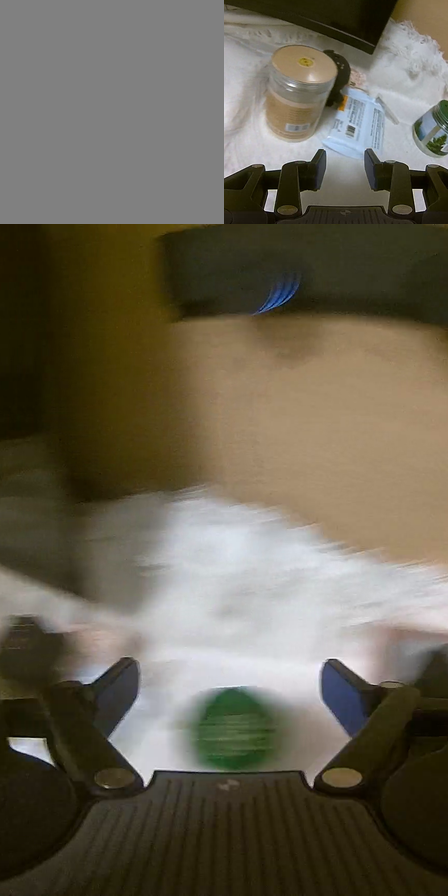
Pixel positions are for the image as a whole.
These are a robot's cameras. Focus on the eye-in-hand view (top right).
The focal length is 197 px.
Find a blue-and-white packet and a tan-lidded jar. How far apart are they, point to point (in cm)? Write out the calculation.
Blue-and-white packet: pixel (357, 125), depth ≈ 29.7 cm
Tan-lidded jar: pixel (297, 96), depth ≈ 19.5 cm
Offset across the image ≈ 7.7 cm
Depth offset = 29.7 - 19.5 = 10.2 cm
Total distance = sqrt(offset across the image^2 + depth offset^2) = sqrt(7.7^2 + 10.2^2) = 12.8 cm
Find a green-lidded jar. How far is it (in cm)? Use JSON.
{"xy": [440, 130], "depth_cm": 28.5}
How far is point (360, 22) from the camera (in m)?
0.29
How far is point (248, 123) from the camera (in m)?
0.23
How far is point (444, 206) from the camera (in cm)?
5.8
